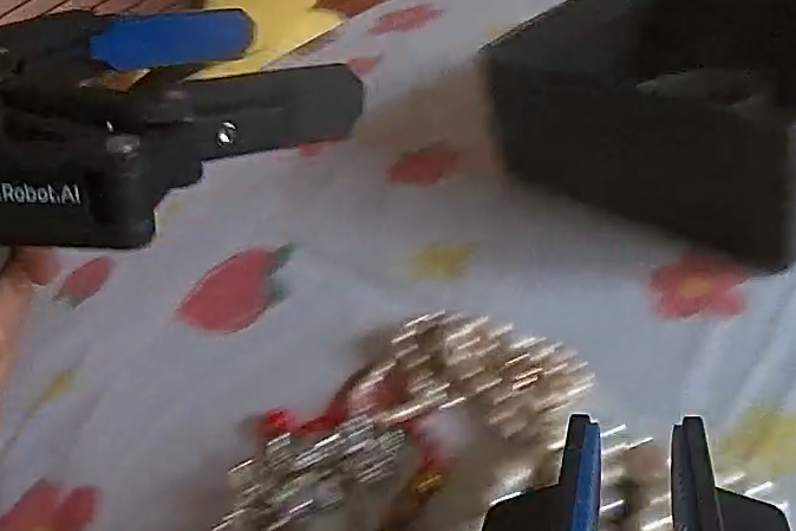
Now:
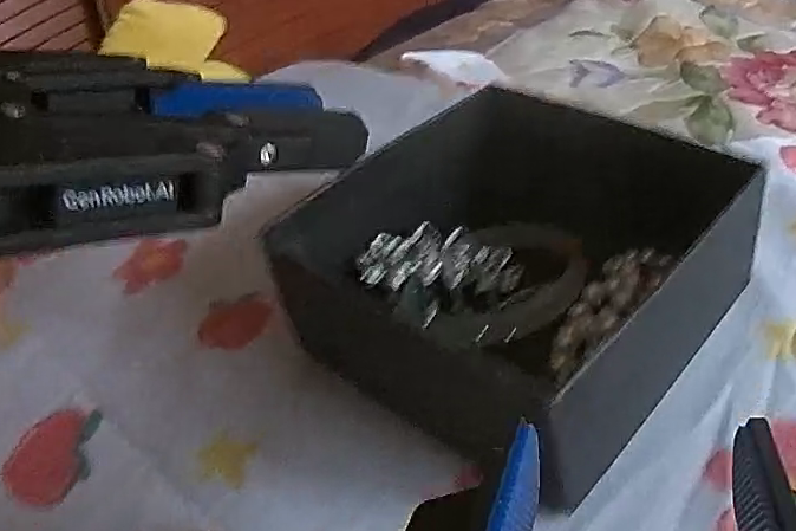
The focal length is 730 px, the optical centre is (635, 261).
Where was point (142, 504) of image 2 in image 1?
[348, 309]
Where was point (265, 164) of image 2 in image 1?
moved
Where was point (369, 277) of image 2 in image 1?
hidden
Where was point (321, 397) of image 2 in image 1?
[530, 209]
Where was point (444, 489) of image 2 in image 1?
[666, 264]
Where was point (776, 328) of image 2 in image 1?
out of view
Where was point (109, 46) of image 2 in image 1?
out of view
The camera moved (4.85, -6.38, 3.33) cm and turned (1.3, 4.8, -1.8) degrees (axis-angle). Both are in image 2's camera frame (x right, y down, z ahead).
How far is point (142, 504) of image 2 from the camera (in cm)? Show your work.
Same point in image 1: (348, 309)
Lens distortion: too large to triangulate
Depth by eye ≈ 19.7 cm
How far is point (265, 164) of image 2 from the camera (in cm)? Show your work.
Same point in image 1: it moved, so can't triangulate
Depth by eye ≈ 17.6 cm
